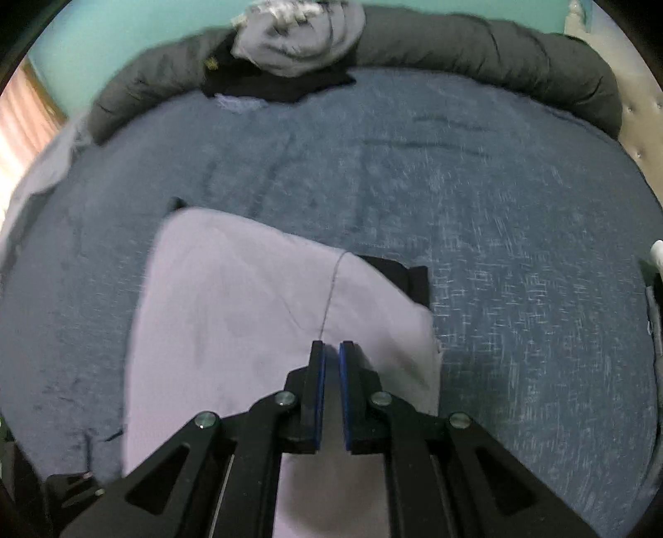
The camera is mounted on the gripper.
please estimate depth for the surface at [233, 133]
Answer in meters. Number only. 0.349
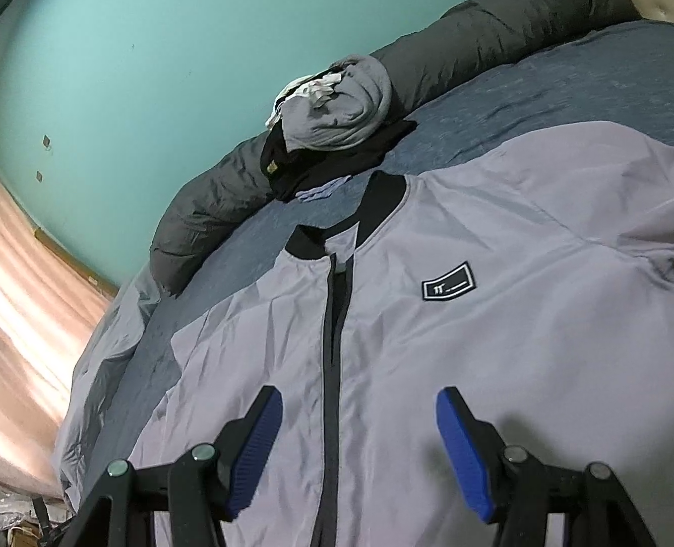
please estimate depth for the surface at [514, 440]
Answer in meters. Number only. 0.115
